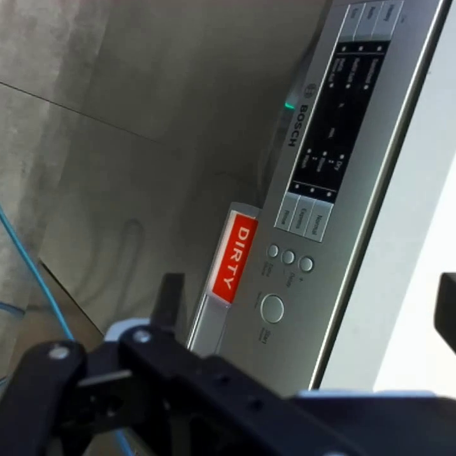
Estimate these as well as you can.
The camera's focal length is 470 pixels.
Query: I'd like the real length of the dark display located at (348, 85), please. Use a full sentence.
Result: Lengthwise, the dark display located at (348, 85) comes in at around 12.1 centimeters.
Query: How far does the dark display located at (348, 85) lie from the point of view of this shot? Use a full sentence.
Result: Relative to the camera, the dark display located at (348, 85) sits at a depth of 34.6 centimeters.
